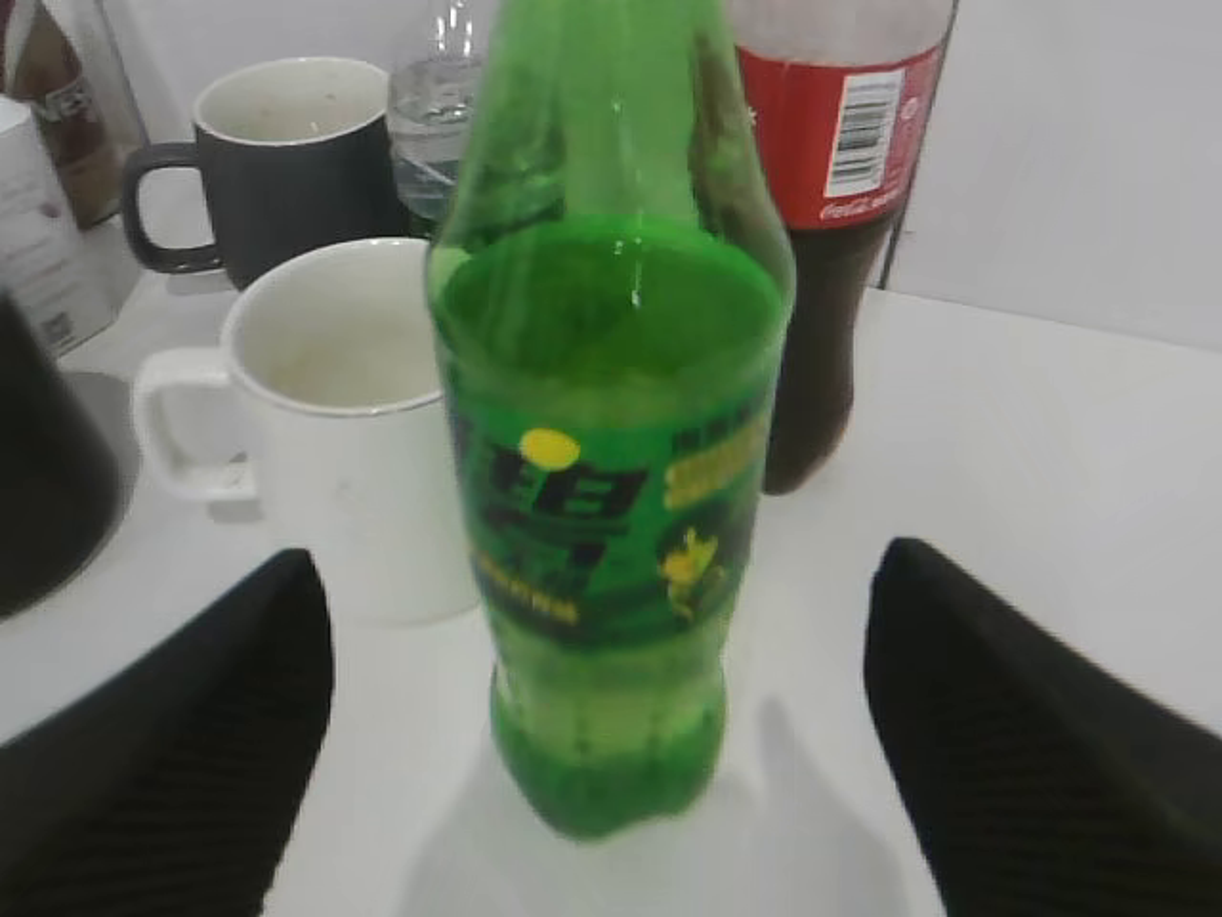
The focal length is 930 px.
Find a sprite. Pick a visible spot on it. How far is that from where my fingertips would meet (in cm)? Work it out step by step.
Where the fingertips would meet: pixel (606, 620), depth ~ 12.1 cm
Sprite: pixel (613, 262), depth ~ 13.6 cm
Forward = object depth - fingertip depth = 13.6 - 12.1 = 1.5 cm
Right of the fingertips ~ 0.1 cm
Down from the fingertips ~ -4.9 cm
Straight-line distance = sqrt(forward**2 + right**2 + down**2) = sqrt(1.5**2 + 0.1**2 + (-4.9)**2) = 5.1 cm
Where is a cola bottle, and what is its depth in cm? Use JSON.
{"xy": [837, 71], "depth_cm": 23.9}
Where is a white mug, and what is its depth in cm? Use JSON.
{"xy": [325, 354], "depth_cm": 30.4}
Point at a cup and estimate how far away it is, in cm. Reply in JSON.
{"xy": [291, 151], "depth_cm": 35.7}
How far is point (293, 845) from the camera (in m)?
0.23
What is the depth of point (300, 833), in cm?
23.3
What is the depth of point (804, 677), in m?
0.26
